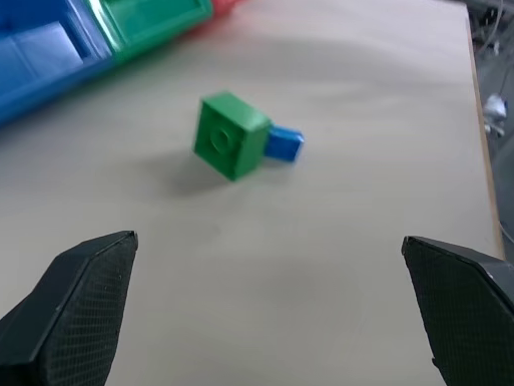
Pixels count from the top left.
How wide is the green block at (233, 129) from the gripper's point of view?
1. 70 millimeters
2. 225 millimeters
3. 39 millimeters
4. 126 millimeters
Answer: 3
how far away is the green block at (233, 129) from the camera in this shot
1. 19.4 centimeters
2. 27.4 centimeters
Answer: 1
